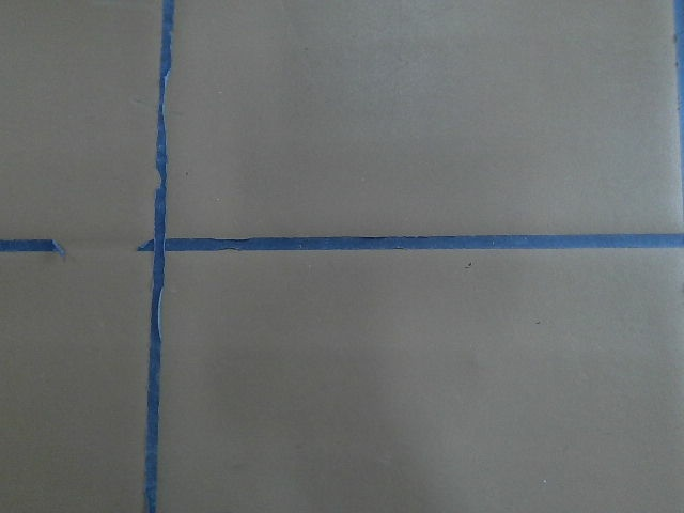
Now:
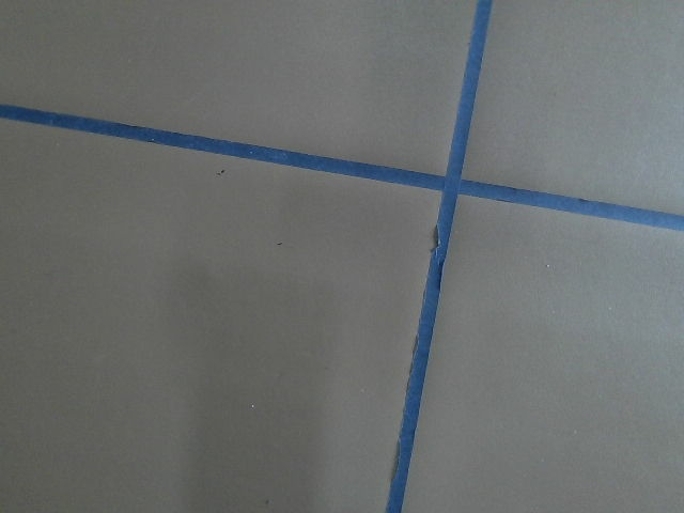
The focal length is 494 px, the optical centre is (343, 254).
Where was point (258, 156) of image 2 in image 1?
[501, 245]
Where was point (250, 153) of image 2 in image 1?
[493, 243]
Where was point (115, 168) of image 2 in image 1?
[368, 278]
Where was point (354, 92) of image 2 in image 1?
[580, 170]
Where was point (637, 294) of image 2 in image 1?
out of view
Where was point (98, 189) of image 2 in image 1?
[356, 300]
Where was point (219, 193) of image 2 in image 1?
[471, 285]
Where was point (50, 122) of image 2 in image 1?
[299, 246]
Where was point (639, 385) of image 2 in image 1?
out of view
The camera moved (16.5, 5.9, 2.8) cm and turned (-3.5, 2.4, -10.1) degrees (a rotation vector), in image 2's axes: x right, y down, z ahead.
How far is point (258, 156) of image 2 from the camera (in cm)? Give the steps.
In image 1: (501, 245)
Lens distortion: small
Corrected for the turn = (501, 245) rotated by (3.5, -2.4, 10.1) degrees = (481, 241)
Shift in x = 481 - 258 = 223 px
Pixels from centre = 481 - 343 = 138 px
Depth = (focal length * move right - pixels from centre * move ahead) / shift = (494 * 16.5 - 138 * 2.8) / 223 = (8151 - 386.4) / 223 = 7764.6 / 223 = 34.8 cm
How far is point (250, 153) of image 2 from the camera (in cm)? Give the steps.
In image 1: (493, 243)
Lens distortion: small
Corrected for the turn = (493, 243) rotated by (3.5, -2.4, 10.1) degrees = (473, 238)
Shift in x = 473 - 250 = 223 px
Pixels from centre = 473 - 343 = 130 px
Depth = (focal length * move right - pixels from centre * move ahead) / shift = (494 * 16.5 - 130 * 2.8) / 223 = (8151 - 364) / 223 = 7787 / 223 = 34.9 cm
